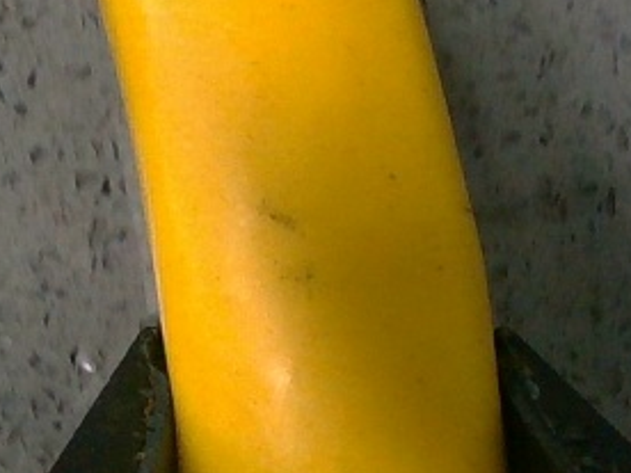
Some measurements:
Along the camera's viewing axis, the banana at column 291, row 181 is 3.1 inches out.
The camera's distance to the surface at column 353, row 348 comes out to 3.1 inches.
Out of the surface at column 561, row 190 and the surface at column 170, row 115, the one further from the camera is the surface at column 561, row 190.
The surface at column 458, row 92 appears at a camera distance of 5.2 inches.
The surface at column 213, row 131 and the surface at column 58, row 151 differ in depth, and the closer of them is the surface at column 213, row 131.
